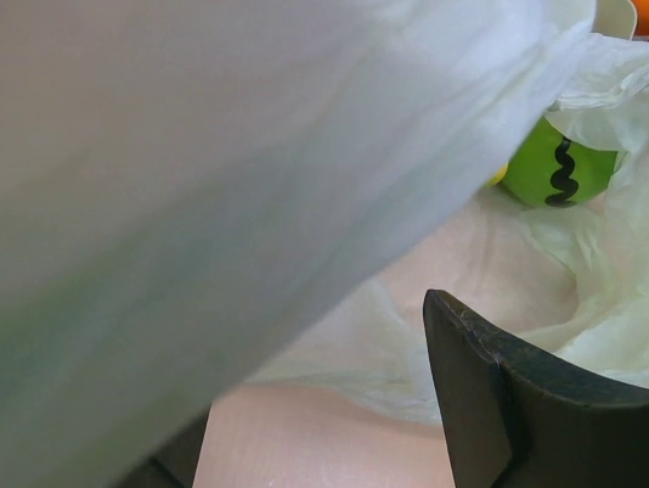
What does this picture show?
A pale, translucent crumpled sheet or bag fills much of the view above a light pinkish surface, with dark gripper fingers at the bottom and a green rounded object with a black squiggle at the upper right.
How far away does the glossy green ball @ column 559, row 168 sit from the point where this was shot?
27.4 cm
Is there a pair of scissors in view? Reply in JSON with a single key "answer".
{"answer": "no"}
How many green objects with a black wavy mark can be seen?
There is one green object with a black wavy mark.
Give me the depth of point column 150, row 99.
25.9 cm
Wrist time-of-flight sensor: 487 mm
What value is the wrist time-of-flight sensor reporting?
487 mm
